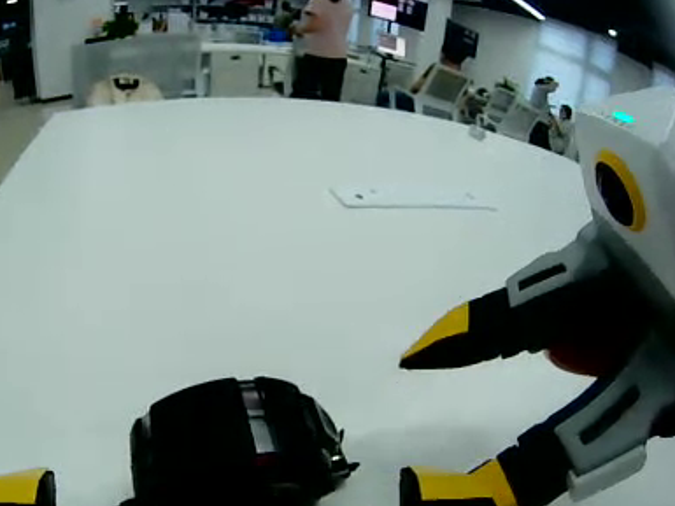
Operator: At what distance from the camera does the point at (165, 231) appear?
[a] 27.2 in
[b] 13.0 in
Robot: b
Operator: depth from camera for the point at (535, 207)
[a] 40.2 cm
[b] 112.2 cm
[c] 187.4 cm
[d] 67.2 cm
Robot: d
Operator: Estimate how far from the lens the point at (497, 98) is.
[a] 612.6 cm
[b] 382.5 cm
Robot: b
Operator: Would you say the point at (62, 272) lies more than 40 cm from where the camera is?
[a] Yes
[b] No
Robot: b
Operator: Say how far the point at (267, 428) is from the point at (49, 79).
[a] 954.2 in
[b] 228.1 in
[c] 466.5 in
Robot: b
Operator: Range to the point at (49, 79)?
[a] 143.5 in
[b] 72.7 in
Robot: a
